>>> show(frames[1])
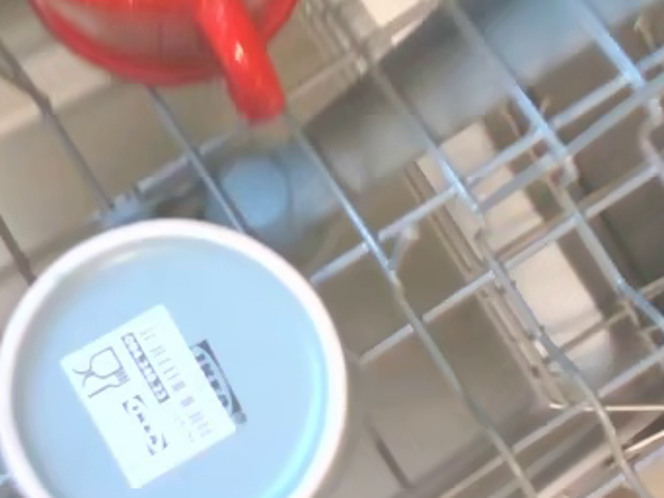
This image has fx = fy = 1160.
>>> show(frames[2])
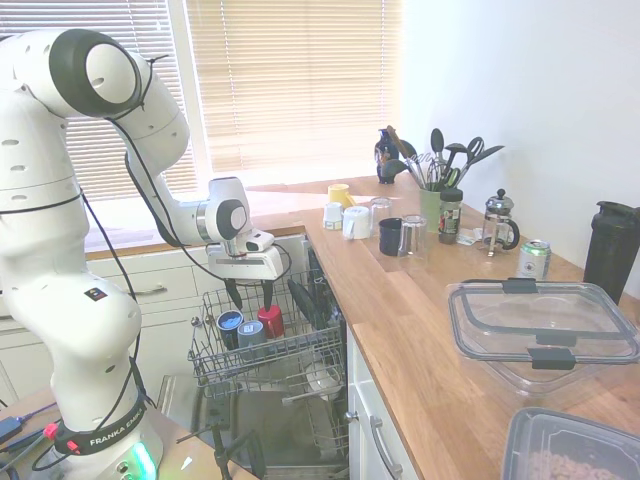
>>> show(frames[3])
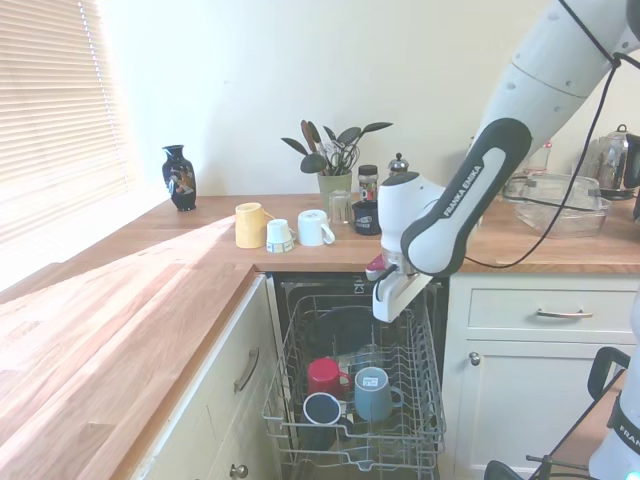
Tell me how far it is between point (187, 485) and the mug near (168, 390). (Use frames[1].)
2.1 cm

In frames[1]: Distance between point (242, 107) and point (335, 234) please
7.9 cm

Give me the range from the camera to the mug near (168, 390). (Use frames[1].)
25.4 cm

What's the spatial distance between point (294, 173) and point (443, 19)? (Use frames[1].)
7.0 cm

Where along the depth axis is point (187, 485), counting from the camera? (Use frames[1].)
25.1 cm

